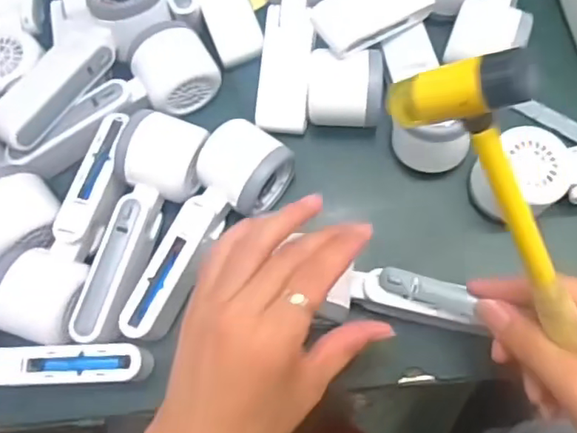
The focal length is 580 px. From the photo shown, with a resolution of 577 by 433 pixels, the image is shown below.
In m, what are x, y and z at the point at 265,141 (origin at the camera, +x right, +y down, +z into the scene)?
(-0.017, -0.055, 0.427)

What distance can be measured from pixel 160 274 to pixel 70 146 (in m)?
0.13

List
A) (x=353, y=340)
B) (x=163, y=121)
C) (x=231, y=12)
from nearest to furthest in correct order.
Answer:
(x=353, y=340)
(x=163, y=121)
(x=231, y=12)

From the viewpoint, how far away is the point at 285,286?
31.4cm

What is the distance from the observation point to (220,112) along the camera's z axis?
19.36 inches

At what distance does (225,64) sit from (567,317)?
0.32m

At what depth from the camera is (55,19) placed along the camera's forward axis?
1.569 ft

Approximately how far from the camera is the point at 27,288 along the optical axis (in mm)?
403

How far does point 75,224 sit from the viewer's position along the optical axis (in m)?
0.41

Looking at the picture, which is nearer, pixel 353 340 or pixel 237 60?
pixel 353 340

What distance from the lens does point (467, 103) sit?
0.796 feet

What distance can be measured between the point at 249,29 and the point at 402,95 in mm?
255

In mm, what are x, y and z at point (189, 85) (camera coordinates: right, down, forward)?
(-76, -101, 445)

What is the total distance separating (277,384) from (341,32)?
0.25 m

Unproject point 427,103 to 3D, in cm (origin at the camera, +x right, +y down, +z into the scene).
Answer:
(6.2, -5.0, 25.6)

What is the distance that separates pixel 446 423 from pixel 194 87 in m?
0.81

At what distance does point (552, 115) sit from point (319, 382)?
11.21 inches

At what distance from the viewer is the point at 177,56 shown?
450mm

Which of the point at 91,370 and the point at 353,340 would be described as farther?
the point at 91,370

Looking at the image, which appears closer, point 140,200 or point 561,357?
point 561,357

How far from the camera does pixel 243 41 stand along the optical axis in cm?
48.4

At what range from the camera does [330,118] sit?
451mm

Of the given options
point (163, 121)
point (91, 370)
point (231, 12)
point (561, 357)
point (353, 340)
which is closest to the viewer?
point (561, 357)
